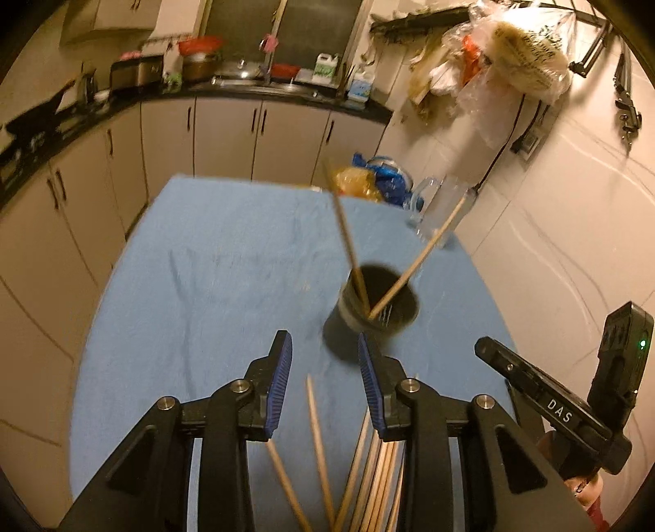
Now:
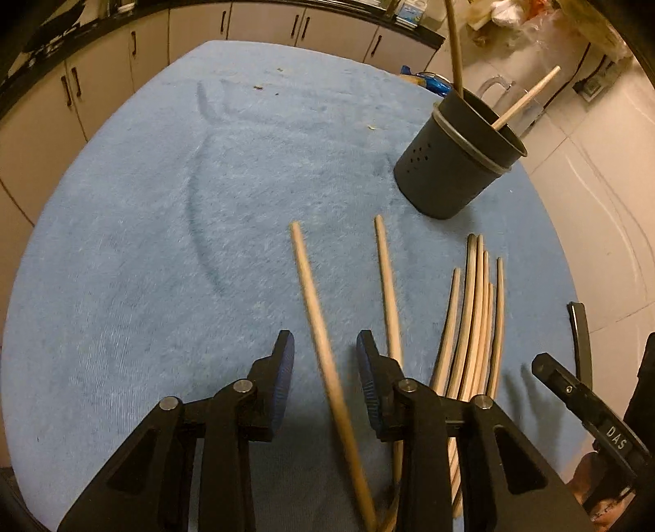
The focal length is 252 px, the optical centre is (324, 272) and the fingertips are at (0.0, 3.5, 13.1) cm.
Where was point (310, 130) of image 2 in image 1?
[258, 308]
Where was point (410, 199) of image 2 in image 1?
[335, 352]
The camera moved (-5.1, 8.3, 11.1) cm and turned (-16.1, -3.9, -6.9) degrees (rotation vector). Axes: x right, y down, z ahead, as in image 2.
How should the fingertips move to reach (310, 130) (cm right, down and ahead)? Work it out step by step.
In image 1: (258, 308)
Lens distortion: too large to triangulate
Depth: about 21.9 cm
Right of the camera: about -1.4 cm
Down from the camera: about -13.9 cm
From the fingertips = (right, down, depth) - fingertips = (-1.4, -13.9, 21.9) - (0.0, 3.5, 13.1) = (-1.4, -17.4, 8.8) cm
Between the fingers? no
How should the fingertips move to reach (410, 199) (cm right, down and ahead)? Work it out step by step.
In image 1: (335, 352)
Lens distortion: too large to triangulate
Depth: about 20.6 cm
Right of the camera: about 7.5 cm
Down from the camera: about -6.4 cm
From the fingertips = (right, down, depth) - fingertips = (7.5, -6.4, 20.6) - (0.0, 3.5, 13.1) = (7.5, -9.9, 7.5) cm
Between the fingers? no
